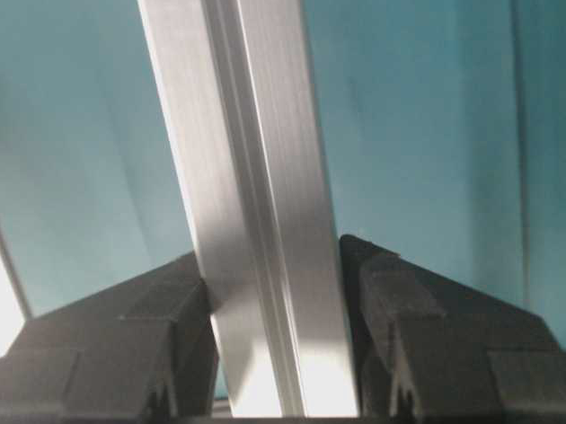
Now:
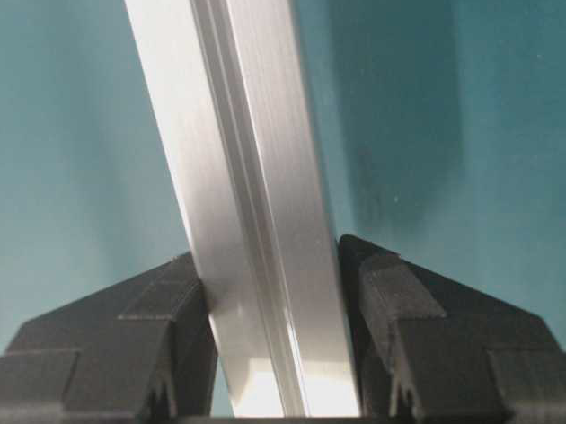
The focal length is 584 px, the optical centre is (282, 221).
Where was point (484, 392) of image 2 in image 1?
on the gripper
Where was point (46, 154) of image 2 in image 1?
hidden
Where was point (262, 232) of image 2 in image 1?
moved
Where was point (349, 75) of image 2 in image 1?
[341, 28]
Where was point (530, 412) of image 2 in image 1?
on the gripper
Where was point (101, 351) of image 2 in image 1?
on the gripper
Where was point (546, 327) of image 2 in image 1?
on the gripper
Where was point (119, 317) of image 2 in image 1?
on the gripper
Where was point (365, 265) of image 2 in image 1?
on the gripper
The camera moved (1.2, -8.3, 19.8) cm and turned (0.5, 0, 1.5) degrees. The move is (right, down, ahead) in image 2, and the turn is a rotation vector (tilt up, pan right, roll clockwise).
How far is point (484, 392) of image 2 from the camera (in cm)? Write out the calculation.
Same point in image 1: it moves with the camera, so can't triangulate
Depth by eye ≈ 7.7 cm
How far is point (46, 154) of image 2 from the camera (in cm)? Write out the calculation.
Same point in image 1: hidden, so can't triangulate
Depth by eye ≈ 27.3 cm
